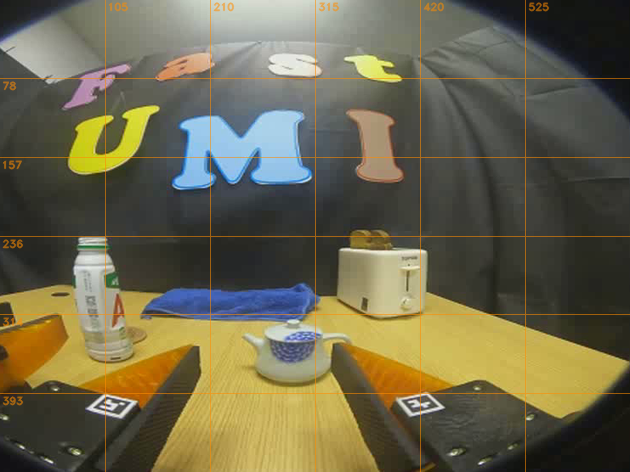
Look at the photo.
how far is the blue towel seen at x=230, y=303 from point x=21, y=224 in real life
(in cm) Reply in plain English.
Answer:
Straight-line distance, point x=21, y=224 to the blue towel seen at x=230, y=303: 87.3 centimeters.
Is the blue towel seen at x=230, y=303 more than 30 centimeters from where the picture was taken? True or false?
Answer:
True
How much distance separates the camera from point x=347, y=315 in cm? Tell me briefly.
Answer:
The distance from the camera to point x=347, y=315 is 54.4 centimeters.
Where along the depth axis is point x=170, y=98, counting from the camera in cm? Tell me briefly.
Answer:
The scene depth at point x=170, y=98 is 68.3 centimeters.
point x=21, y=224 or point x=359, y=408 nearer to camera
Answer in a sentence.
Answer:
Comparing point x=21, y=224 with point x=359, y=408, the nearer to the camera is point x=359, y=408.
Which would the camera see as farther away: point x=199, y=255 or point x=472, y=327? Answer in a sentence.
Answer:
Ranking point x=199, y=255 and point x=472, y=327 by depth, the farther comes out as point x=199, y=255.
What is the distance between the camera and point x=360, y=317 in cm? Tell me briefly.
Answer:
Point x=360, y=317 sits 52.9 centimeters from the camera.
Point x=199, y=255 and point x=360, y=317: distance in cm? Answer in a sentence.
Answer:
The vector from point x=199, y=255 to point x=360, y=317 has a length of 44.5 centimeters.
